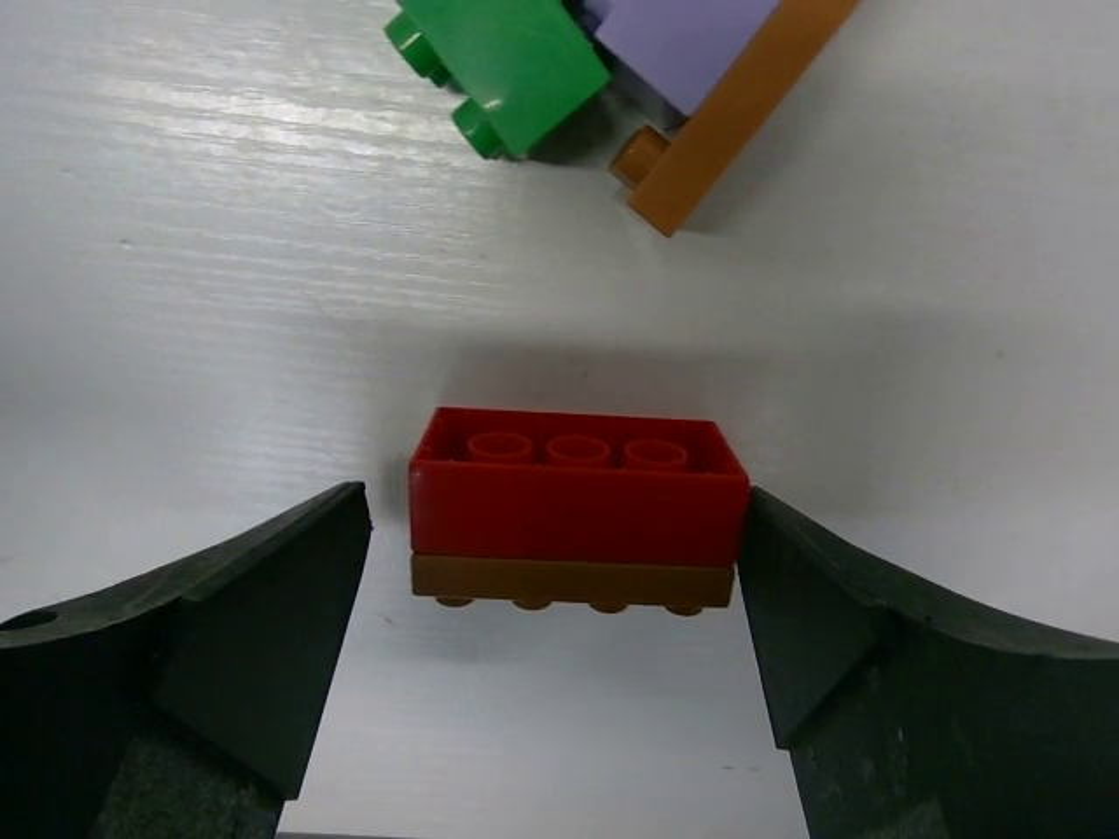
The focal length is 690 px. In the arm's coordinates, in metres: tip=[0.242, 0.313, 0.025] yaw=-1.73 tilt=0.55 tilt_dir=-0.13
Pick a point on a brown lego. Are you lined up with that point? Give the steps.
Brown lego: at (534, 584)
Where the gripper would land: (547, 502)
Offset right in the picture ≈ -0.002 m
Offset up in the picture ≈ -0.008 m
Picture right, in the arm's axes = (cos(yaw), sin(yaw)) = (cos(-1.73), sin(-1.73)) = (-0.159, -0.987)
Picture up, in the arm's axes = (-sin(yaw), cos(yaw)) = (0.987, -0.159)
Move = offset right × picture right + offset up × picture up = -0.002 × (-0.159, -0.987) + (-0.008) × (0.987, -0.159) = (-0.008, 0.003) m
Goal = tip + move = (0.242, 0.313) + (-0.008, 0.003) = (0.234, 0.316) m
Distance to move = √((-0.008)² + 0.003²) = 0.009 m
Lined up (within 0.02 m)? 0.009 < 0.02, so yes
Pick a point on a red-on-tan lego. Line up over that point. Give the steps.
Red-on-tan lego: at (612, 514)
Where the gripper would land: (547, 502)
Offset right in the picture ≈ 0.014 m
Offset up in the picture ≈ 0.006 m
Picture right, in the arm's axes = (cos(yaw), sin(yaw)) = (cos(-1.73), sin(-1.73)) = (-0.159, -0.987)
Picture up, in the arm's axes = (-sin(yaw), cos(yaw)) = (0.987, -0.159)
Move = offset right × picture right + offset up × picture up = 0.014 × (-0.159, -0.987) + 0.006 × (0.987, -0.159) = (0.004, -0.015) m
Goal = tip + move = (0.242, 0.313) + (0.004, -0.015) = (0.246, 0.298) m
Distance to move = √(0.004² + (-0.015)²) = 0.016 m
Lined up already (within 0.02 m)? 0.016 < 0.02, so yes
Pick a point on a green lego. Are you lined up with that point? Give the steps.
Green lego: at (518, 56)
Where the gripper would land: (547, 502)
Offset right in the picture ≈ -0.001 m
Offset up in the picture ≈ 0.085 m
Picture right, in the arm's axes = (cos(yaw), sin(yaw)) = (cos(-1.73), sin(-1.73)) = (-0.159, -0.987)
Picture up, in the arm's axes = (-sin(yaw), cos(yaw)) = (0.987, -0.159)
Move = offset right × picture right + offset up × picture up = -0.001 × (-0.159, -0.987) + 0.085 × (0.987, -0.159) = (0.084, -0.013) m
Goal = tip + move = (0.242, 0.313) + (0.084, -0.013) = (0.326, 0.300) m
Distance to move = √(0.084² + (-0.013)²) = 0.085 m
Lined up (within 0.02 m)? 0.085 ≥ 0.02, so no
